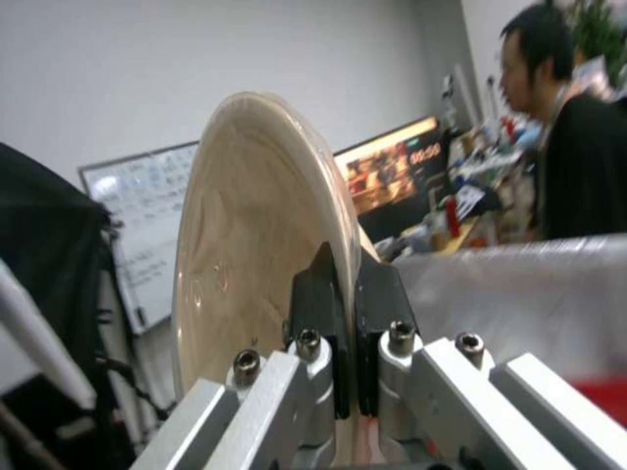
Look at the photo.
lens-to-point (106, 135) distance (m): 2.21
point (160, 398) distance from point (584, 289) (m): 2.67
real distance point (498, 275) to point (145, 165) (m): 2.43
